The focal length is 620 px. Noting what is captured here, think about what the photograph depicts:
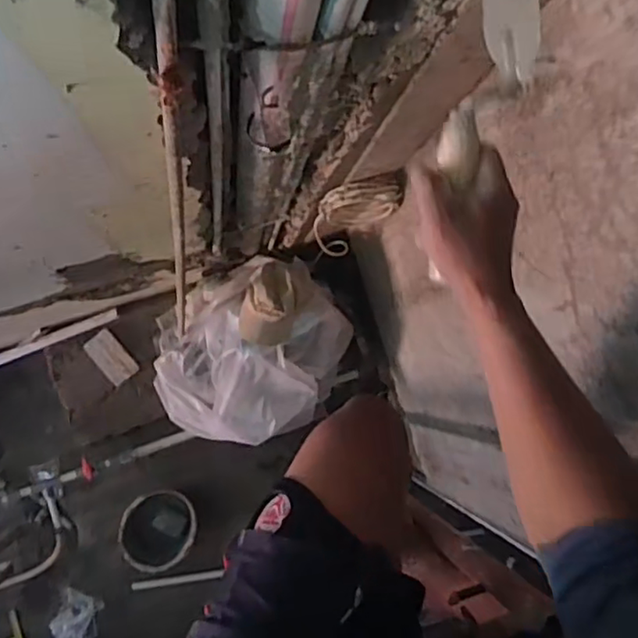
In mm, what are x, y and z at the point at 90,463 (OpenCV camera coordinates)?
(-796, 503, 2151)

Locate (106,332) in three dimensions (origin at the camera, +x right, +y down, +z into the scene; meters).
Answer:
(-0.738, 0.046, 2.146)

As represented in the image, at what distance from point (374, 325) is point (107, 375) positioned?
96.2 centimetres

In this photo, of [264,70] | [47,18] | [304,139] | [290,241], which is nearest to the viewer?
[47,18]

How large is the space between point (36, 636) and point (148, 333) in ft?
3.77

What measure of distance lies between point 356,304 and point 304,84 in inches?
56.07

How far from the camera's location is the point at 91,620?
227.0 cm

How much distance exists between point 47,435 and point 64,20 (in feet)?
7.19

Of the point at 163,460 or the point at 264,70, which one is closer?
the point at 264,70

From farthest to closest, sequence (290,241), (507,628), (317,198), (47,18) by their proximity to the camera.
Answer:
1. (290,241)
2. (317,198)
3. (507,628)
4. (47,18)

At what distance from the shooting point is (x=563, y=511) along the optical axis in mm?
450

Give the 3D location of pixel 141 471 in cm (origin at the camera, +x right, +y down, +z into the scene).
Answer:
(-66.5, 57.1, 231.9)

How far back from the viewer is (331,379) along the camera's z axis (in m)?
2.19

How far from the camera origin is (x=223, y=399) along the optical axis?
6.247 feet

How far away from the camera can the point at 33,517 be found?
7.323 ft

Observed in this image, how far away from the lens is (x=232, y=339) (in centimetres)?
179.6

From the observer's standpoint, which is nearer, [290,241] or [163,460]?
[290,241]

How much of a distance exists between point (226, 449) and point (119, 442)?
1.468 ft

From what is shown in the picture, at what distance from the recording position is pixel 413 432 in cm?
218.1

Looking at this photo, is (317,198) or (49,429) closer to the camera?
(317,198)

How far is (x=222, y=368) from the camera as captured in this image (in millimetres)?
1793

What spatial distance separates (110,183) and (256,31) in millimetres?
398

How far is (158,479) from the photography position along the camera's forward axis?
2.35 metres
